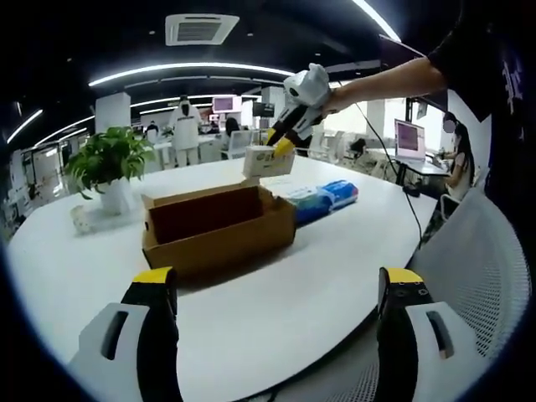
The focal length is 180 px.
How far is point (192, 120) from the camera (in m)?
2.412
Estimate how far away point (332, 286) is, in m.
0.261
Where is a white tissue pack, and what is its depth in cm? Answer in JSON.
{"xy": [268, 162], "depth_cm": 35.7}
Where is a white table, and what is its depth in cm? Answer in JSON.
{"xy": [275, 311], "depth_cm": 22.2}
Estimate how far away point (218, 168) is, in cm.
97.9
